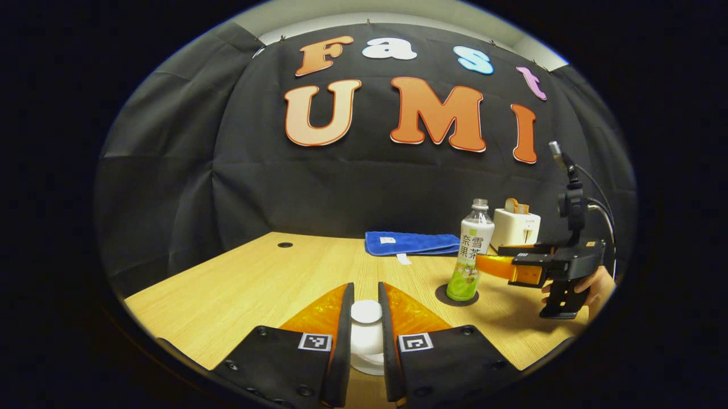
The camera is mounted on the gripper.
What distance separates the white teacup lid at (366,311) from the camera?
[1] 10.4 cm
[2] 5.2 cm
1

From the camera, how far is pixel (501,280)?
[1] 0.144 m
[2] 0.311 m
2

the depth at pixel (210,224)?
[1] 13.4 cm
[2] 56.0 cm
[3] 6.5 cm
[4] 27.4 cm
2

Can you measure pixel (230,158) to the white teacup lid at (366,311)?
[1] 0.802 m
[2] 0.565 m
1

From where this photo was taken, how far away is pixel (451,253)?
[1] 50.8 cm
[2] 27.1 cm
1

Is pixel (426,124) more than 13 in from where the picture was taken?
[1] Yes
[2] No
1

